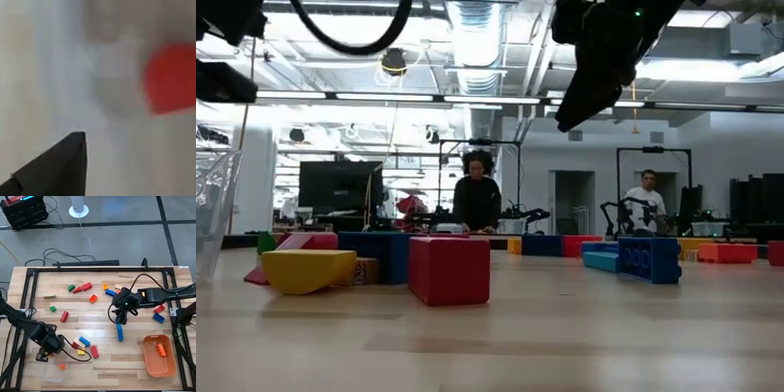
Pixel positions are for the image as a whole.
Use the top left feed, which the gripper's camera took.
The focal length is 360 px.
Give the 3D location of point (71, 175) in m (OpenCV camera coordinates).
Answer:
(-0.006, 0.018, 0.084)

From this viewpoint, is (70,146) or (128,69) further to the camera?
(128,69)

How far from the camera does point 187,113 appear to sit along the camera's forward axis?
0.196m

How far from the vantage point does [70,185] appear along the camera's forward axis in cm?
8.4

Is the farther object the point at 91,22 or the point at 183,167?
the point at 183,167

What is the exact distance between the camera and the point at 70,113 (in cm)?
19.3

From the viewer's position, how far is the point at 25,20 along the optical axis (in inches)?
6.76

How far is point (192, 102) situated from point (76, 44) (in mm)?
70

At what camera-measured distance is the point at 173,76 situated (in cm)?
18.6

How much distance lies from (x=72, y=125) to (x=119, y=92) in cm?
3.1

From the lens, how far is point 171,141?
0.204m

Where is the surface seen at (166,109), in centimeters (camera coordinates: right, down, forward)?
(3.8, 0.6, 19.4)

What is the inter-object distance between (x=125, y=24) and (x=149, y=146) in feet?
0.236

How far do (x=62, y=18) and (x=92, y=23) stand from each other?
0.048 ft

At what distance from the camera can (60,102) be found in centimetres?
19.0

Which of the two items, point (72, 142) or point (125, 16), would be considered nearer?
point (72, 142)

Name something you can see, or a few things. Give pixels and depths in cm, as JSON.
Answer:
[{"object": "red block", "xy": [186, 78], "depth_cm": 18.7}]

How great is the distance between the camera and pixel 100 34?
0.578 feet
